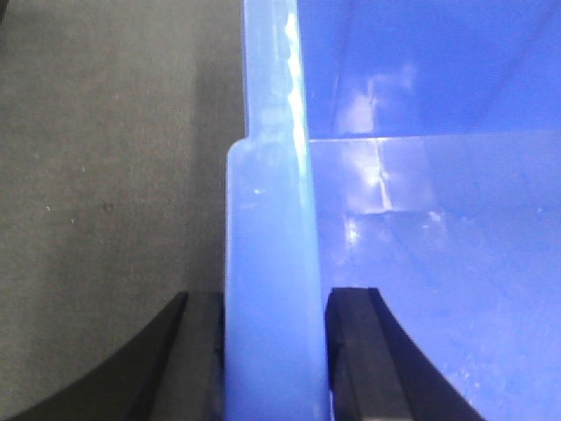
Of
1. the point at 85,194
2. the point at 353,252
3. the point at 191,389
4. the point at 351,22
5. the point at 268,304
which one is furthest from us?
the point at 85,194

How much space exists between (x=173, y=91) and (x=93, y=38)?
0.110m

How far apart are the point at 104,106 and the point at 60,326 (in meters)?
0.193

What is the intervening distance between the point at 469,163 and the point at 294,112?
0.770 ft

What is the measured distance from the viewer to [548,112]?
0.302m

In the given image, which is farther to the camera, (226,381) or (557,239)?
(557,239)

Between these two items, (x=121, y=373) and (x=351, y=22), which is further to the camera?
(x=351, y=22)

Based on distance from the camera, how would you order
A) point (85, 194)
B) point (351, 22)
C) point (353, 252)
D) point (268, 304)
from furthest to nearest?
point (85, 194) → point (353, 252) → point (351, 22) → point (268, 304)

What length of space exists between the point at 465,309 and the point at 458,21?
0.167 metres

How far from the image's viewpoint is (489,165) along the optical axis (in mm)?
313

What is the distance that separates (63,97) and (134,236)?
0.528 ft

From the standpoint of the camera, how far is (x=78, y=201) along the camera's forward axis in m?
0.358

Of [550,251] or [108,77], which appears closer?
[550,251]

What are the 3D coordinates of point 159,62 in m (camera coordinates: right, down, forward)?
(-0.105, -0.123, 0.411)

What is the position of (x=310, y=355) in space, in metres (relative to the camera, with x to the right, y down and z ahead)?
(0.009, 0.035, 0.093)

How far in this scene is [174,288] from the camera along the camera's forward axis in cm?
32.2

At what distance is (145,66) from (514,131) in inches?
12.57

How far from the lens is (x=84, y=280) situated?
31.5 cm

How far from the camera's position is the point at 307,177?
0.114 m

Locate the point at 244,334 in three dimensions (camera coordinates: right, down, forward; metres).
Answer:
(-0.006, 0.031, 0.095)

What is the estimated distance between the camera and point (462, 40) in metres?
0.241

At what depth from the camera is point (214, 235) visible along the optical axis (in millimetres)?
330

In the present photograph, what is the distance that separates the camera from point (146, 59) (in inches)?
16.29
